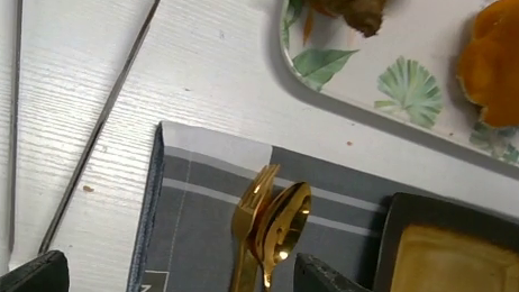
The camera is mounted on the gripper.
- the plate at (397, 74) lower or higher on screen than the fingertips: Higher
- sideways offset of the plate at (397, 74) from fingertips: Right by 17.8 cm
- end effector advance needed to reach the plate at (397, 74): 25.1 cm
